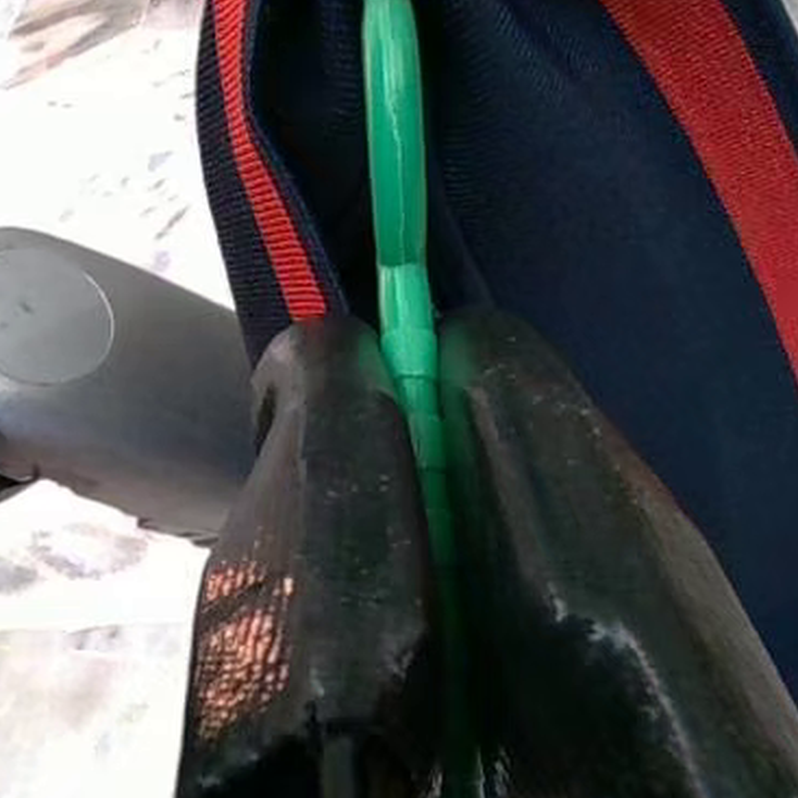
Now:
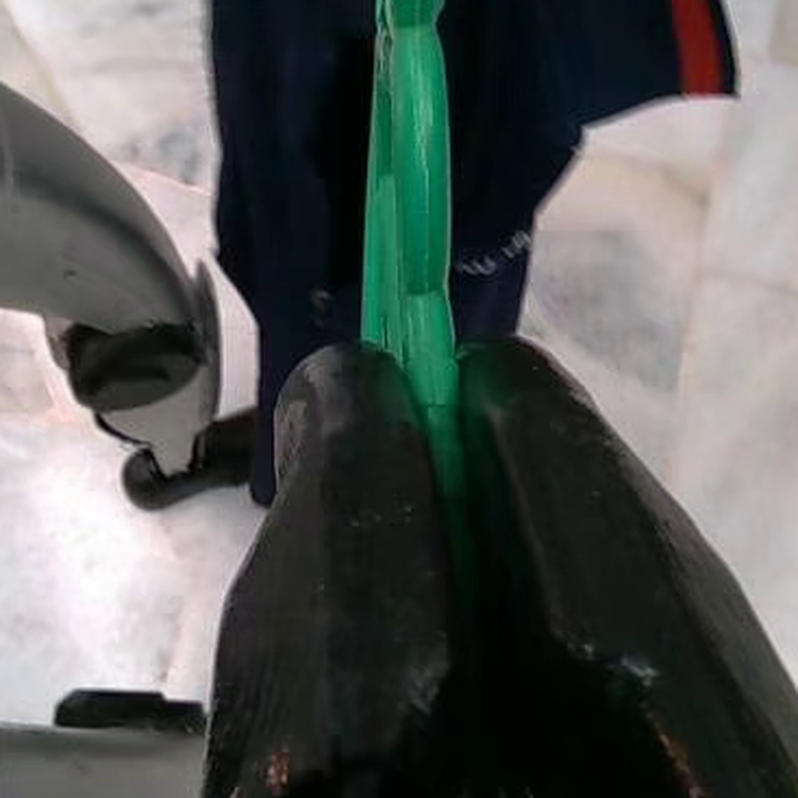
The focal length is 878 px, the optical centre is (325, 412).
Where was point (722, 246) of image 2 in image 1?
out of view
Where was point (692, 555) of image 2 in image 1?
on the gripper
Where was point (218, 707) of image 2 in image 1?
on the gripper
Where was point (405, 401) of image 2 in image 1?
on the gripper
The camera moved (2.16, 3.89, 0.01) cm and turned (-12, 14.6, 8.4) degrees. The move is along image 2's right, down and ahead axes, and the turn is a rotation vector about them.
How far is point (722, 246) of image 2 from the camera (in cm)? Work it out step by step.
In image 1: out of view, so can't triangulate
Estimated depth ≈ 90.0 cm
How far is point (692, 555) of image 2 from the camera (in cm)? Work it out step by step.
In image 1: it moves with the camera, so can't triangulate
Estimated depth ≈ 6.1 cm
